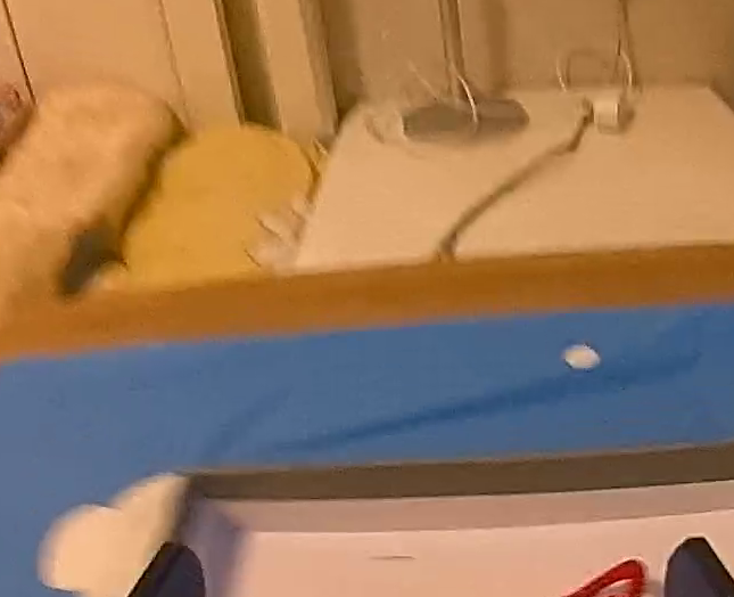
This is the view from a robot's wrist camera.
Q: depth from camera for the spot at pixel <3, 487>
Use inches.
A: It's about 10.2 inches away.
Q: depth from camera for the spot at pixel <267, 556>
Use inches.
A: It's about 8.6 inches away.
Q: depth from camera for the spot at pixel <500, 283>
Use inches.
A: It's about 12.5 inches away.
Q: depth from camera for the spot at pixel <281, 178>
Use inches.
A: It's about 31.9 inches away.
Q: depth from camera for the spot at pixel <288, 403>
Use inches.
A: It's about 10.7 inches away.
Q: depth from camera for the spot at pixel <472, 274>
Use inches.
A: It's about 12.9 inches away.
